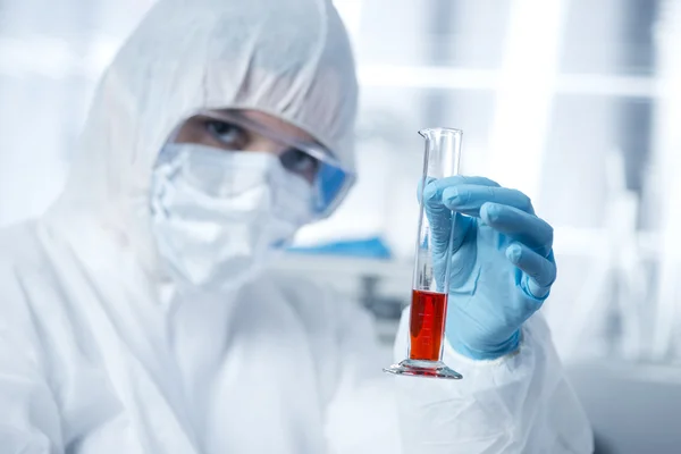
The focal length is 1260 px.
> Give me the longest visible dimension of the glass graduated cylinder at <431, 265>.
160 mm
> How far back from the lens is the clear goggle lens at <300, 160>?
1082 mm
> How far does the camera sit from the blue latex glove at <489, 262>?
851 mm
> I'd like the distance from the camera to the white face mask at <224, 212>.
1007 mm
> Give me the depth of the glass graduated cylinder at <431, 265>.
817 mm
> How far would I have to move to get from the glass graduated cylinder at <431, 265> to the blue latex glove at <489, 262> in a straight line?
54 mm
